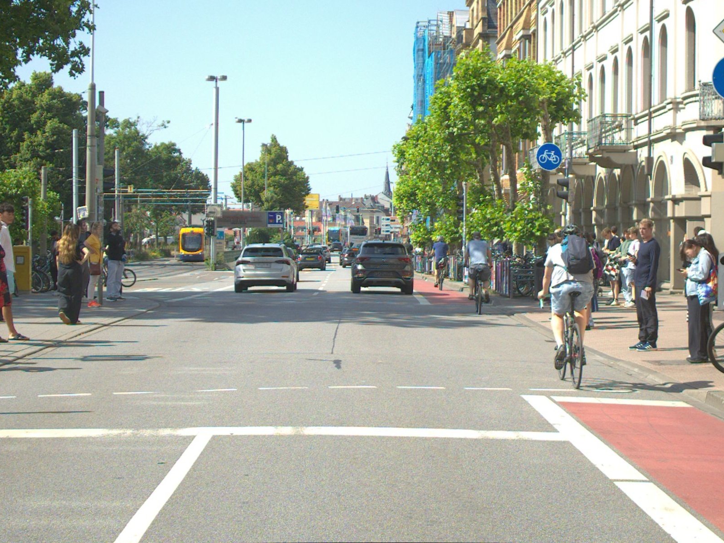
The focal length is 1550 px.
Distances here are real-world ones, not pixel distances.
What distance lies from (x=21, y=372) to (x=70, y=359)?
165 cm

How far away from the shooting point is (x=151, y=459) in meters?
10.6

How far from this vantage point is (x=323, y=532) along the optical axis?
313 inches

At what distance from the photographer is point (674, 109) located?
4418 cm

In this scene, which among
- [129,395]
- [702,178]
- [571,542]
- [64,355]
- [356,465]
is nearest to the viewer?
[571,542]

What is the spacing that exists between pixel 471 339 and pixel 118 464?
13971mm

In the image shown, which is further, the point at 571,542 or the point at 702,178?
the point at 702,178

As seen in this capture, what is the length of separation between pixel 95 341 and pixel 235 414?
8935 millimetres

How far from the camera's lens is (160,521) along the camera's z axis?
8268mm

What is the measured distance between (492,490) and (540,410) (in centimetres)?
458

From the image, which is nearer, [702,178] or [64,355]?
[64,355]

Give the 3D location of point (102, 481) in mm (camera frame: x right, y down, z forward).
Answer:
(-1623, 1304, 9722)

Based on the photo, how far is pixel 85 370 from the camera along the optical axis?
55.6 ft

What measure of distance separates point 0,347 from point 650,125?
104 ft

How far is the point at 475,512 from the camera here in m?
8.67

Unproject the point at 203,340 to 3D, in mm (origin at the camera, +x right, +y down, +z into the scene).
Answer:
(-2225, 972, 21816)

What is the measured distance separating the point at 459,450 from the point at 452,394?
13.0ft

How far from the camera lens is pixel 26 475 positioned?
991cm

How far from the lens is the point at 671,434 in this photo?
40.9ft

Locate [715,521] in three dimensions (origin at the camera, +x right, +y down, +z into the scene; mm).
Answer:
(1974, 1387, 8665)

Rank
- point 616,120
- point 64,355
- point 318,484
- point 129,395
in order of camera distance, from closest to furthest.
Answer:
1. point 318,484
2. point 129,395
3. point 64,355
4. point 616,120

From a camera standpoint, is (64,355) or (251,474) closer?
(251,474)

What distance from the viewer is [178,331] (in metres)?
23.8
